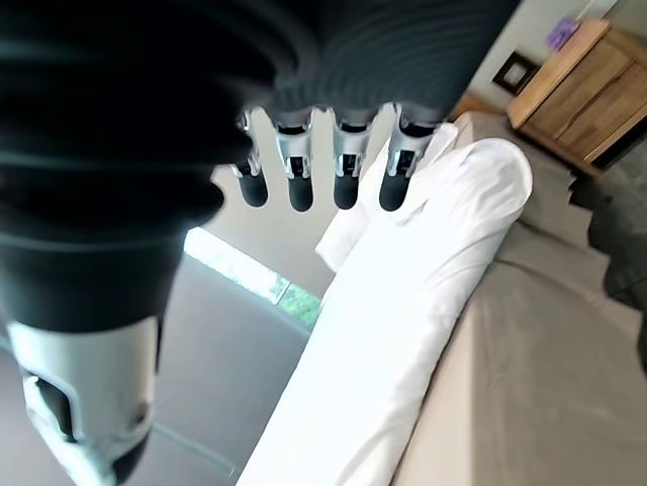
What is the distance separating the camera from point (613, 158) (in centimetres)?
89.7

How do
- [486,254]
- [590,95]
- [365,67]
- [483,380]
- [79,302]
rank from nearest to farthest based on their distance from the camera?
1. [79,302]
2. [365,67]
3. [483,380]
4. [486,254]
5. [590,95]

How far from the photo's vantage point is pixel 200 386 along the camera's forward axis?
1.694 metres

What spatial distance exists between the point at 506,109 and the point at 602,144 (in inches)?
11.65

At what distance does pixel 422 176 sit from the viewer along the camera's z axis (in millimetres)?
985

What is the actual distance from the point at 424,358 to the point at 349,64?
0.470 m

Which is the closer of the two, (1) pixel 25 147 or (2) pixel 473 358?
(1) pixel 25 147

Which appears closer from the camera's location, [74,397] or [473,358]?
[74,397]

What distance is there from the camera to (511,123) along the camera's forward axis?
102.7 centimetres

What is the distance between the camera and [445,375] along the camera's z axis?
44.6 cm

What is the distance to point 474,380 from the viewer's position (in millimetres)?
406

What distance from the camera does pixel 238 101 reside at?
0.062 metres

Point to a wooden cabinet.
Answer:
(581,81)

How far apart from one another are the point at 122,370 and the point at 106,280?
0.023 metres

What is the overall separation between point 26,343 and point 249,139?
5.7 cm

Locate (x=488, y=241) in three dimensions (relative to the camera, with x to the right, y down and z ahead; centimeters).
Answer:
(31.5, -3.0, 55.8)

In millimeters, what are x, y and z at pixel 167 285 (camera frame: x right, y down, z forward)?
(-31, 6, 69)

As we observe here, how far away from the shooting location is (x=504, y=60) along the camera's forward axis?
1039 millimetres
